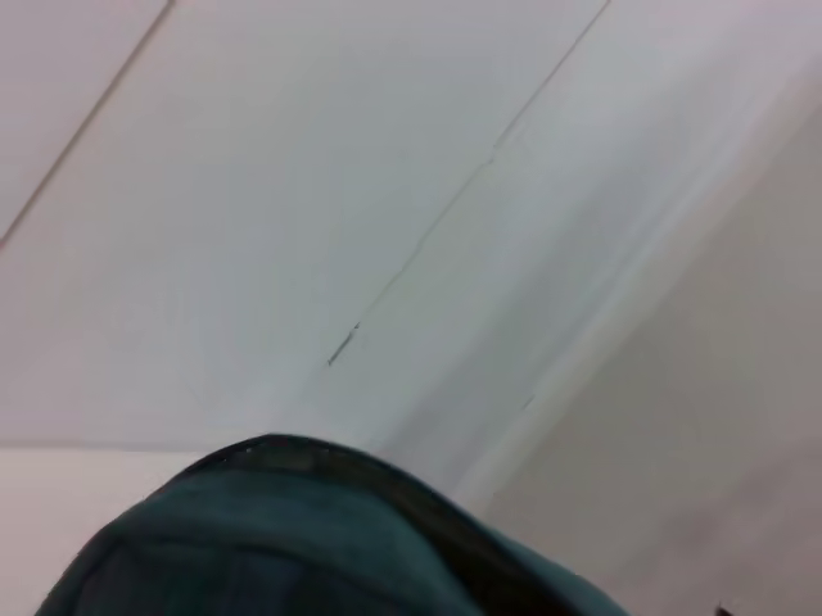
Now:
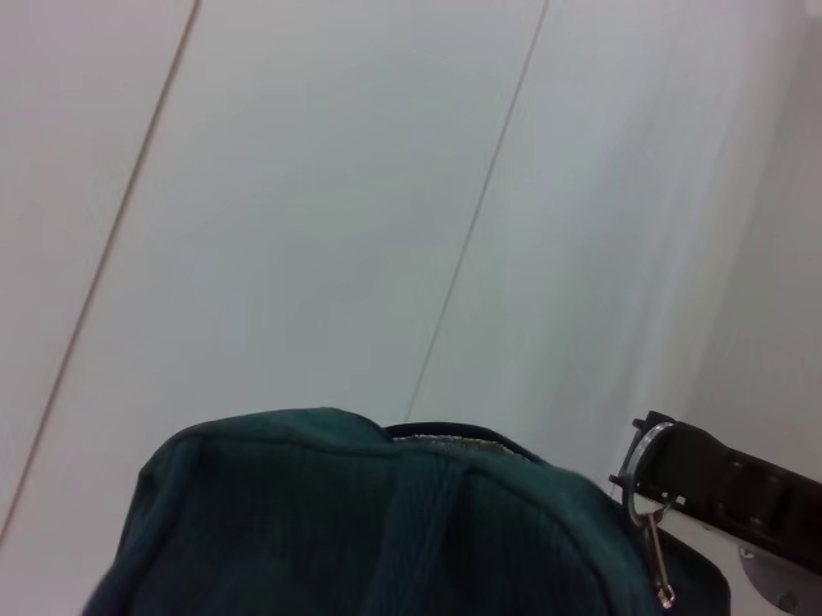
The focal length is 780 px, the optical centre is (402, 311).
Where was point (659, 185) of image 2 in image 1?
[694, 135]
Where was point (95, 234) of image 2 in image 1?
[100, 49]
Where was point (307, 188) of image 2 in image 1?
[352, 53]
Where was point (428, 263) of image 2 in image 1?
[444, 161]
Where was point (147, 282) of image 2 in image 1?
[143, 116]
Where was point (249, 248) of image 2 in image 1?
[267, 104]
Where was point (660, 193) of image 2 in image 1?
[691, 142]
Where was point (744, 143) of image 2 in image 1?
[787, 112]
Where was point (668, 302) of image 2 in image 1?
[648, 246]
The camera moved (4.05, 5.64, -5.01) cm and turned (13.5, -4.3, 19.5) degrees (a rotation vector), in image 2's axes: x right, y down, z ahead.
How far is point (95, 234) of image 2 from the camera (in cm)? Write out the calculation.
Same point in image 1: (100, 49)
Lens distortion: small
With the camera's turn undone = (100, 49) rotated by (-13.5, 4.3, -19.5) degrees = (138, 340)
Parallax in y = 340 - 234 = 106 px
Pixels from centre = 340 - 311 = 29 px
Depth = (focal length * move down - pixels from centre * move ahead) / parallax = (780 * 5.64 - 29 * (-5.01)) / 106 = (4399.2 - (-145.29)) / 106 = 4544.49 / 106 = 42.9 cm
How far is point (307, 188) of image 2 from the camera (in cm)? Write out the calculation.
Same point in image 1: (352, 53)
Lens distortion: small
With the camera's turn undone = (352, 53) rotated by (-13.5, 4.3, -19.5) degrees = (362, 263)
Parallax in y = 263 - 188 = 75 px
Pixels from centre = 263 - 311 = -48 px
Depth = (focal length * move down - pixels from centre * move ahead) / parallax = (780 * 5.64 - (-48) * (-5.01)) / 75 = (4399.2 - 240.48) / 75 = 4158.72 / 75 = 55.4 cm
